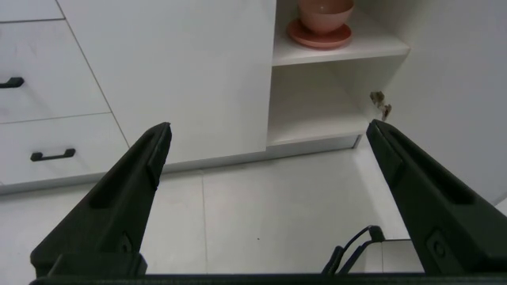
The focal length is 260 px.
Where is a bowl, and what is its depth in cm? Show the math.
Position in the image: (326, 16)
Edge pixels: (300, 17), (348, 17)
Apparent span = 348 - 300 = 48 px
Physical span ≈ 12.0 cm
Distance = focal length * physical span / apparent span = 260 * 12.0 / 48 = 65.0 cm
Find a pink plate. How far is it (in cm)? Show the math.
Position in the image: (333, 39)
Edge pixels: (287, 31), (350, 39)
Apparent span = sqrt((350 - 287)^2 + (39 - 31)^2) = 64 px
Physical span ≈ 16.5 cm
Distance = focal length * physical span / apparent span = 260 * 16.5 / 64 = 67.0 cm
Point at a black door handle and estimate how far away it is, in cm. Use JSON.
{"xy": [37, 157], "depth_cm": 68.4}
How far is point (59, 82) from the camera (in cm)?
56.6
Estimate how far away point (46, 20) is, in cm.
47.9
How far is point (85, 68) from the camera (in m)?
0.55
